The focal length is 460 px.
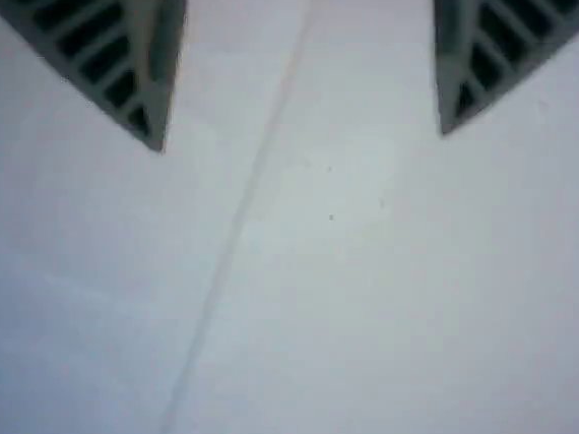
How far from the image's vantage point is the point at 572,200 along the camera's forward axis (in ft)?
0.870

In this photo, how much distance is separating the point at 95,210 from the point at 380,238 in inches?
6.43

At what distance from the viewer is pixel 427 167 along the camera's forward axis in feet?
0.866

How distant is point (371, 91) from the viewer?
0.866 ft

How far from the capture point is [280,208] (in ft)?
0.862

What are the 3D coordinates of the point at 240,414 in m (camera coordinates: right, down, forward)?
(-0.028, 0.113, 0.261)

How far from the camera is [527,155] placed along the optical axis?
26.5cm

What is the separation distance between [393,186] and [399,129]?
0.107 feet

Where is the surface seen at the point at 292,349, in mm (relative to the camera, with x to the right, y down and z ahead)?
(1, 76, 262)

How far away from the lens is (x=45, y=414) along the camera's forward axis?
0.259 metres

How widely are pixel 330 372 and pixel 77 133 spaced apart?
0.199 m

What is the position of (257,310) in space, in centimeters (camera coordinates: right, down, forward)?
(-1.8, 5.4, 26.2)

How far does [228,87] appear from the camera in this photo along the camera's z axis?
0.862 feet

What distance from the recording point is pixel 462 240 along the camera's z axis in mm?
264

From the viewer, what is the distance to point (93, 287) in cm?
26.0

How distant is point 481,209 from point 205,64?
17.8cm

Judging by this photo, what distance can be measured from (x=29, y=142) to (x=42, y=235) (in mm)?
53

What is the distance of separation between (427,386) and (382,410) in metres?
0.029
